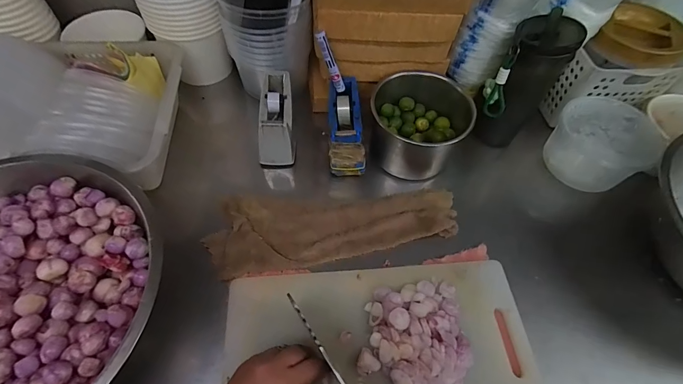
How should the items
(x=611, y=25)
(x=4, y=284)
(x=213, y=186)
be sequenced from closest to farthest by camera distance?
1. (x=4, y=284)
2. (x=611, y=25)
3. (x=213, y=186)

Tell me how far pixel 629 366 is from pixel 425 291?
26.3 cm

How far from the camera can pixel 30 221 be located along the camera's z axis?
386 millimetres

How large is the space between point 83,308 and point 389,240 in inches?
14.86

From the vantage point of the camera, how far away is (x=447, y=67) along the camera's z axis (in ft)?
1.886

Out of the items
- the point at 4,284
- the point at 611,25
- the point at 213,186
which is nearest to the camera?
the point at 4,284

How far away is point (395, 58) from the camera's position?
55.1 centimetres

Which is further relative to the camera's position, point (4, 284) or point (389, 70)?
point (389, 70)

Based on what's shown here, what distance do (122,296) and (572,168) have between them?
651 millimetres

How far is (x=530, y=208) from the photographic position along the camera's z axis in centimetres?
69.9

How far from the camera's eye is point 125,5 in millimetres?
659

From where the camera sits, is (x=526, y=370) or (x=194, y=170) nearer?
(x=526, y=370)

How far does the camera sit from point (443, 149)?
1.802 ft

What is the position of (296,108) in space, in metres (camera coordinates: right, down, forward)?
(-0.085, -0.158, 0.654)

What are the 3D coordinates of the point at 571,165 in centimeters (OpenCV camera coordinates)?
(36.8, -4.3, 55.4)

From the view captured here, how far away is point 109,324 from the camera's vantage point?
350mm

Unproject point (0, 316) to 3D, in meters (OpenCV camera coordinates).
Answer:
(-0.329, 0.120, 0.334)

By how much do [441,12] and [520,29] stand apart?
0.117 metres

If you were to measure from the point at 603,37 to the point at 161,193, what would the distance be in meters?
0.777

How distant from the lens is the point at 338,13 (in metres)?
0.484

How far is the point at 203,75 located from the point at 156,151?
0.742 feet

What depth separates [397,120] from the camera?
0.588 meters
